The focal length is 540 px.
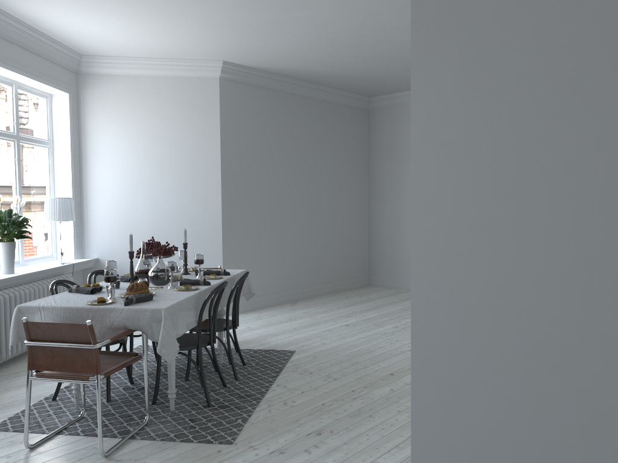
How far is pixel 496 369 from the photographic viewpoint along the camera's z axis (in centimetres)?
144

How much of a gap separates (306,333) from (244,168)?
2.53 metres

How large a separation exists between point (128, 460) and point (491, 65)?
9.60 feet

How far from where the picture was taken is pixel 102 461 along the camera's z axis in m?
3.14

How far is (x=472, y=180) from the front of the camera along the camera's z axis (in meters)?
1.46

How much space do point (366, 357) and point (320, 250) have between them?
141 inches

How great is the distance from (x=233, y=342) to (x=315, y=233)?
3.86 meters

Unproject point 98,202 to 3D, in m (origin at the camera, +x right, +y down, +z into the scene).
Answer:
(-2.68, -0.36, 6.81)

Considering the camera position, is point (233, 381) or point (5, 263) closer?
point (233, 381)

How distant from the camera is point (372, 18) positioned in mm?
5376

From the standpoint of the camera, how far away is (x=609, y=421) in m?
1.26

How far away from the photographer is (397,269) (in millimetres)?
9312

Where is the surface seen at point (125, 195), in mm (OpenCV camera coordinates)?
(-2357, -461, 6865)

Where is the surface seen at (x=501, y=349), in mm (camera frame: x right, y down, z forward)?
(513, 315, 1427)

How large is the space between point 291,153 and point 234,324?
3948 millimetres

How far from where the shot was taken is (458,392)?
1.51 m

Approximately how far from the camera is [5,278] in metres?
4.98

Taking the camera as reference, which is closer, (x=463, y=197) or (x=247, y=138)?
(x=463, y=197)

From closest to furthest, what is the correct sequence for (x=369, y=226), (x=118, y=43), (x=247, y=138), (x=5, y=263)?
(x=5, y=263), (x=118, y=43), (x=247, y=138), (x=369, y=226)

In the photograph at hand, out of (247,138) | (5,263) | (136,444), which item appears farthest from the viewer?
(247,138)

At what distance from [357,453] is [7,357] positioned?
3549mm

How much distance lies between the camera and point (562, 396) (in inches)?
52.4

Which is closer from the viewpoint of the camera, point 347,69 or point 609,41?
point 609,41
